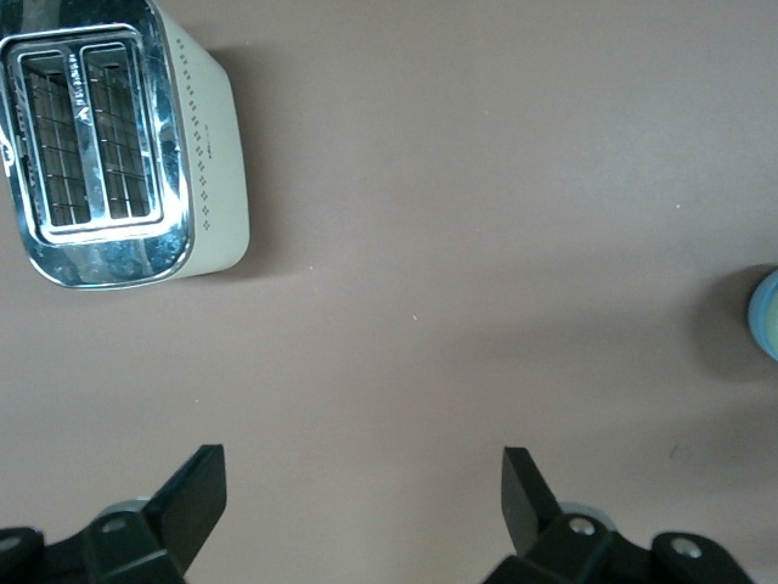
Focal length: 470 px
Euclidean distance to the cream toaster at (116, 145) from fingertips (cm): 39.6
